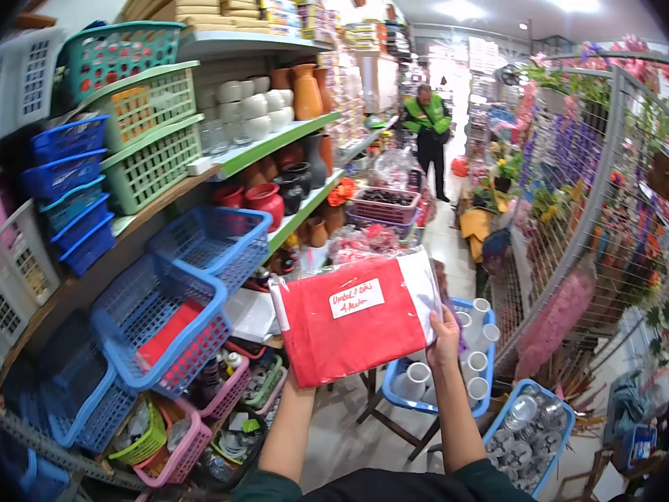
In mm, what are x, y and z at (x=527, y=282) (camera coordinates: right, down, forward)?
(985, 165, 1029)

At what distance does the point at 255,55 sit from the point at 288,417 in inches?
58.96

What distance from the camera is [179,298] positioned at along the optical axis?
0.660 m

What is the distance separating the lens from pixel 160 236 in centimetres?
79.5

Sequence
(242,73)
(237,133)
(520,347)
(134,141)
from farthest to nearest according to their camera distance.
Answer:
(242,73), (520,347), (237,133), (134,141)

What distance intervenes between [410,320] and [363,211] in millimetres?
1284

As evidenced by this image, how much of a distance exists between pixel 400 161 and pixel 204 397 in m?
2.213

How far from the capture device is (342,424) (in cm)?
128.0

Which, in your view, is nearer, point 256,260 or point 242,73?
point 256,260

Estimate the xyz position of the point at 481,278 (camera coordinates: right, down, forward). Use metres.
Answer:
(1.260, 0.241, 1.932)

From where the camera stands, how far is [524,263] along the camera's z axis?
1.155 metres

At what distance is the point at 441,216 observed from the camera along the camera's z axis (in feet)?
8.642

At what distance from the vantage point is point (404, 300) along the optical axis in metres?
0.446

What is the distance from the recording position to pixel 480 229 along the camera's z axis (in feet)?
6.827

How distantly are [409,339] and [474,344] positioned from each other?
16.37 inches

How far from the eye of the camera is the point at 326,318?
41.5 centimetres

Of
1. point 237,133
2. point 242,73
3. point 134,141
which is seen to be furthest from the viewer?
point 242,73

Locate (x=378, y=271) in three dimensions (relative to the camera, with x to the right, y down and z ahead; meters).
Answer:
(0.081, 0.038, 0.466)

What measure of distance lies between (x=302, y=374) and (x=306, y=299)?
127 millimetres

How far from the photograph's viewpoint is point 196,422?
50.6cm

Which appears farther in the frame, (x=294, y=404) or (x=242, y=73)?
(x=242, y=73)

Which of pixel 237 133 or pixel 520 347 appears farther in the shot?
pixel 520 347

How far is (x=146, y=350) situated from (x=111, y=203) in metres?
0.369
